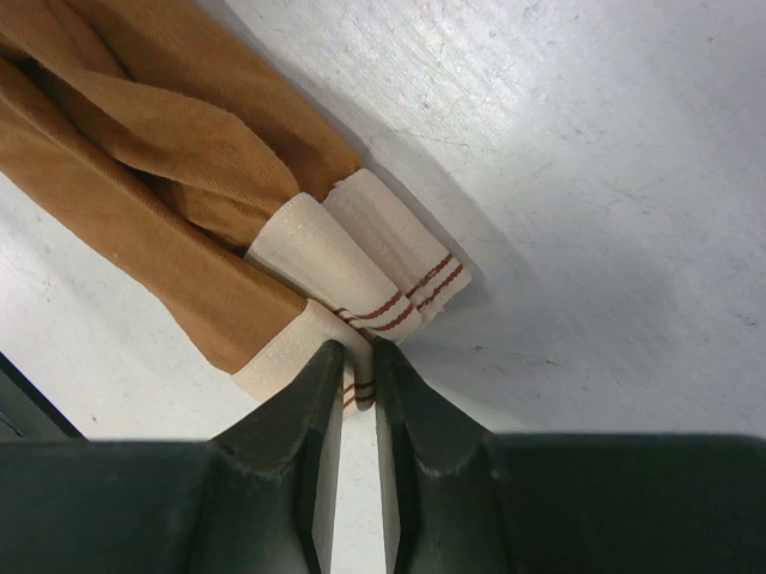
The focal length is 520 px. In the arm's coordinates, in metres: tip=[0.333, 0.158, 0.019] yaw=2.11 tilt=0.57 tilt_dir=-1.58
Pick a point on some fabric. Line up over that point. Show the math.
Fabric: at (123, 108)
Going straight down, the gripper lands at: (367, 338)
Gap right in the picture ≈ -0.058 m
Gap up in the picture ≈ 0.064 m
Picture right, in the arm's axes = (cos(yaw), sin(yaw)) = (cos(2.11), sin(2.11)) = (-0.513, 0.858)
Picture up, in the arm's axes = (-sin(yaw), cos(yaw)) = (-0.858, -0.513)
Move = gap right * picture right + gap up * picture up = -0.058 * (-0.513, 0.858) + 0.064 * (-0.858, -0.513) = (-0.025, -0.083) m
New position = tip + move = (0.333, 0.158) + (-0.025, -0.083) = (0.308, 0.075) m
Distance to move = sqrt((-0.025)^2 + (-0.083)^2) = 0.087 m
Lined up to begin with (within 0.02 m)? 0.087 >= 0.02, so no
